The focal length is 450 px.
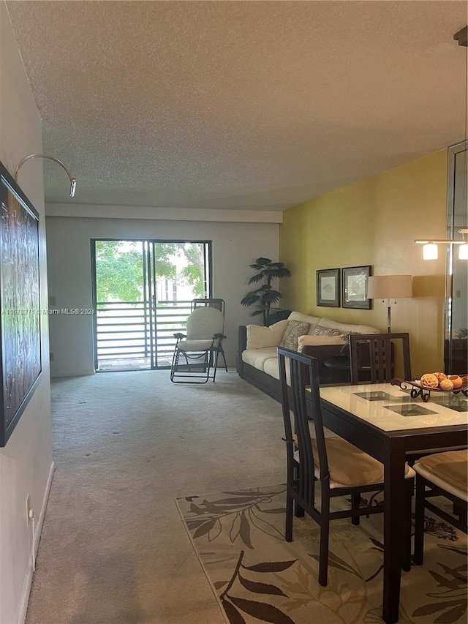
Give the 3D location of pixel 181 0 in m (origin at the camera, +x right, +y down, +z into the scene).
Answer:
(-0.20, -1.22, 1.76)

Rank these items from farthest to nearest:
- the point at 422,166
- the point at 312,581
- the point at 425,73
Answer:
the point at 422,166
the point at 425,73
the point at 312,581

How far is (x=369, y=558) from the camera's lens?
7.15 feet

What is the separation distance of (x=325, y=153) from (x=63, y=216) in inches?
159

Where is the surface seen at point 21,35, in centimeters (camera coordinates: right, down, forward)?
(-95, -124, 202)

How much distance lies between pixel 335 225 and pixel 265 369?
1.99 meters

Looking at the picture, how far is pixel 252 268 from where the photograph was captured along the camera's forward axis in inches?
288

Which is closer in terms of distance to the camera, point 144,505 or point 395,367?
point 144,505

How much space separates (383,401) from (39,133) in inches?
106

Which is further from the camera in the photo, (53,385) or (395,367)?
(53,385)

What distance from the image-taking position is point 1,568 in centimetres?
147

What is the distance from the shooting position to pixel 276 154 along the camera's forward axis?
397cm

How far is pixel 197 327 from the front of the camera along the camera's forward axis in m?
6.38

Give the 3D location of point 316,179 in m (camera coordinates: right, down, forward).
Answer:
(0.91, -1.46, 4.95)

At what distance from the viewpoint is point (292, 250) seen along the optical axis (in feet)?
22.7

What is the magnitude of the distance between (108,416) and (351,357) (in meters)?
2.72

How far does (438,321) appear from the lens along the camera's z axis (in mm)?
3938

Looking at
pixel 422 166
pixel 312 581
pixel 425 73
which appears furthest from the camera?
pixel 422 166

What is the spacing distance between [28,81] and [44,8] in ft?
2.42

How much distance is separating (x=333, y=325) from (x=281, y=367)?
3184mm

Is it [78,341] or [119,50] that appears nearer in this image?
[119,50]

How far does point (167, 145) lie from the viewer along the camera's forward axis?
12.0ft

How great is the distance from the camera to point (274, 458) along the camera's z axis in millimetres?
3426
